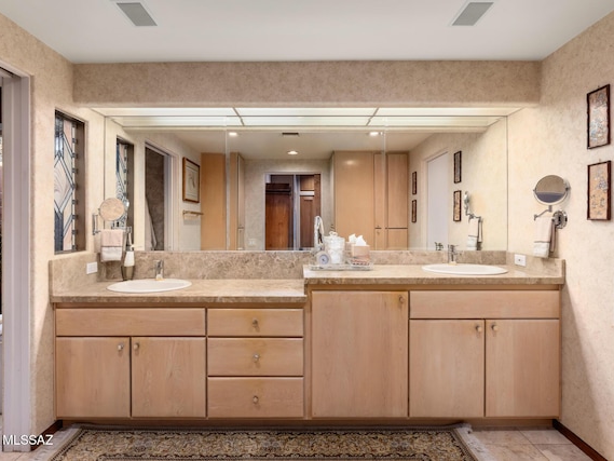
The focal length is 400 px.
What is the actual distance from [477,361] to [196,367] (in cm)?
162

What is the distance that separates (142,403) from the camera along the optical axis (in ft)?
7.54

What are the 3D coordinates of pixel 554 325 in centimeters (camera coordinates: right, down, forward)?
(144, 55, 235)

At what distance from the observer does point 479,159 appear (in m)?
2.92

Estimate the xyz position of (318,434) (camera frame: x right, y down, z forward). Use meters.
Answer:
(0.07, 1.18, 2.33)

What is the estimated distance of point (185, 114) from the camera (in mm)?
2772

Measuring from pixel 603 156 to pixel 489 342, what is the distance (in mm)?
1157

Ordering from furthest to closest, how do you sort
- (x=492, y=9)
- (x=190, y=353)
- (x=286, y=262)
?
(x=286, y=262) > (x=190, y=353) > (x=492, y=9)

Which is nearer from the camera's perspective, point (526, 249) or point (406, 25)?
point (406, 25)

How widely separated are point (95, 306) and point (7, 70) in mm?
1329

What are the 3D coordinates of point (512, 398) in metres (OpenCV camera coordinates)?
(1.19, 0.98, 2.35)

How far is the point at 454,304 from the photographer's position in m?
2.34

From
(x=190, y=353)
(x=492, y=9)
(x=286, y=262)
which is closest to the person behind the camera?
(x=492, y=9)

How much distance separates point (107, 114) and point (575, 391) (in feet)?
11.2

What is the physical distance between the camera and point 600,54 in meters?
2.04

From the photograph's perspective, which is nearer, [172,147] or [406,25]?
[406,25]

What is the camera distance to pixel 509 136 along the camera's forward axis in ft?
9.45

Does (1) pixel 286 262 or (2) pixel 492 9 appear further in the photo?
(1) pixel 286 262

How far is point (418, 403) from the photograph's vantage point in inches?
91.9

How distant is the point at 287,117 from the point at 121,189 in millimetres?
1324

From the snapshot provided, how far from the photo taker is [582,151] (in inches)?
86.4

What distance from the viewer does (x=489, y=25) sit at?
6.84ft

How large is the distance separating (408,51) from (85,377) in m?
2.68
